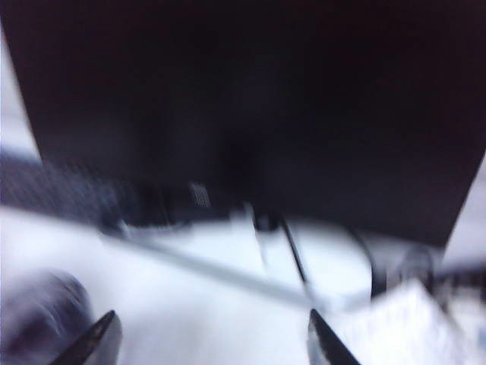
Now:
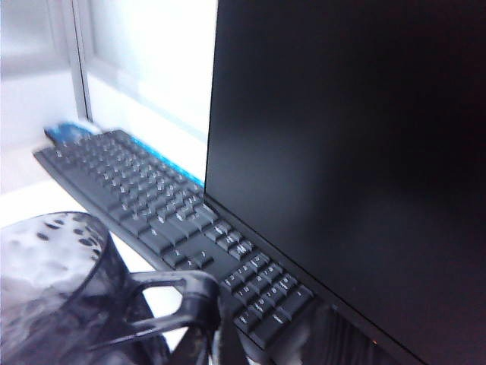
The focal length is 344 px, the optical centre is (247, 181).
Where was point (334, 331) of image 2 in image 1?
[142, 197]
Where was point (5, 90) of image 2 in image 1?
out of view
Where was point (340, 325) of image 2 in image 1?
[146, 194]
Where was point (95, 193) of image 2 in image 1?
out of view
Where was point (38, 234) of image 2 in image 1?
out of view
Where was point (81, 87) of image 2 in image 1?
out of view
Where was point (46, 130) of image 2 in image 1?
out of view
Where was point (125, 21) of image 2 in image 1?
out of view
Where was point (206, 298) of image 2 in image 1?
on the gripper
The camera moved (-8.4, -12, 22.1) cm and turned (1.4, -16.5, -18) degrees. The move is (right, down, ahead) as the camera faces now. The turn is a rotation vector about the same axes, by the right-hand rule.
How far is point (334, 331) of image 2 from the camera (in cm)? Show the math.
Match in image 1: (142, 197)
Lens distortion: small
Without the rotation = (142, 197) rotated by (-1.4, 16.5, 18) degrees = (241, 188)
Parallax in y = 188 - 331 = -143 px
Pixels from centre = 188 - 181 = 7 px
Depth = (focal length * move down - pixels from centre * move ahead) / parallax = (344 * (-12) - 7 * 22.1) / (-143) = (-4128 - 154.7) / (-143) = -4282.7 / (-143) = 29.9 cm
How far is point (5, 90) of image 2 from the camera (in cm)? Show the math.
Match in image 1: out of view, so can't triangulate
Estimated depth ≈ 58.3 cm
